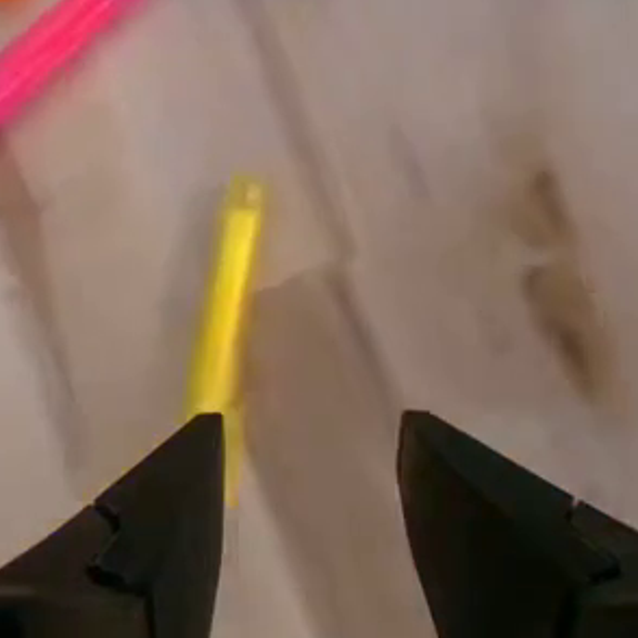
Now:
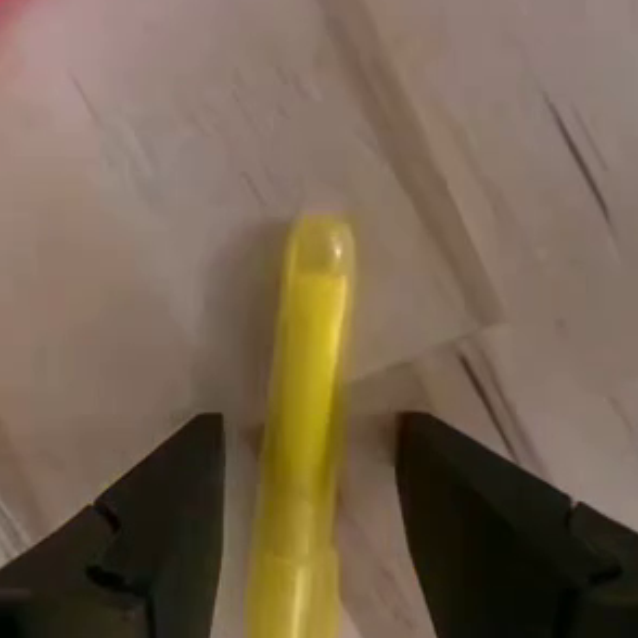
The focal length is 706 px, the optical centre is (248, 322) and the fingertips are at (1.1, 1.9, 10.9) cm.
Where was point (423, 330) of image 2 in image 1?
[308, 257]
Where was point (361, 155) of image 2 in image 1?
[275, 145]
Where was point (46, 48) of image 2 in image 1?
[114, 68]
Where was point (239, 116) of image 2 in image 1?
[210, 118]
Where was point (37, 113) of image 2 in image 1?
[104, 104]
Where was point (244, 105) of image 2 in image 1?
[213, 112]
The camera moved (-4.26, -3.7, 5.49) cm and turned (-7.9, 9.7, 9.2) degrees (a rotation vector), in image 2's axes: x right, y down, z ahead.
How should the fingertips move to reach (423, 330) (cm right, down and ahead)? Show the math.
Same point in image 1: (308, 257)
Lens distortion: small
Without the rotation = (308, 257) rotated by (7.9, -9.7, -9.2) degrees = (169, 158)
Disparity in x = 169 - 423 = -254 px
Pixels from centre = 169 - 248 = -79 px
Depth = (focal length * move right - pixels from centre * move ahead) / disparity = (706 * (-4.26) - (-79) * 5.49) / (-254) = (-3007.56 - (-433.71)) / (-254) = -2573.85 / (-254) = 10.1 cm
Right of the camera = (x - centre x) * depth / focal length = (423 - 248) * 10.1 / 706 = 2.5 cm
Down from the camera = (y - centre y) * depth / focal length = (330 - 322) * 10.1 / 706 = 0.1 cm
From the fingertips = (right, down, depth) - fingertips = (2.5, 0.1, 10.1) - (1.1, 1.9, 10.9) = (1.4, -1.8, -0.8) cm
Between the fingers? no
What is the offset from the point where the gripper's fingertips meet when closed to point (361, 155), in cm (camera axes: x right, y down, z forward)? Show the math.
Same point in image 1: (275, 145)
Lens distortion: small
Without the rotation = (275, 145) rotated by (7.9, -9.7, -9.2) degrees = (115, 42)
Disparity in x = 115 - 361 = -246 px
Pixels from centre = 115 - 248 = -133 px
Depth = (focal length * move right - pixels from centre * move ahead) / disparity = (706 * (-4.26) - (-133) * 5.49) / (-246) = (-3007.56 - (-730.17)) / (-246) = -2277.39 / (-246) = 9.3 cm
Right of the camera = (x - centre x) * depth / focal length = (361 - 248) * 9.3 / 706 = 1.5 cm
Down from the camera = (y - centre y) * depth / focal length = (155 - 322) * 9.3 / 706 = -2.2 cm
From the fingertips = (right, down, depth) - fingertips = (1.5, -2.2, 9.3) - (1.1, 1.9, 10.9) = (0.4, -4.1, -1.6) cm
Between the fingers? no
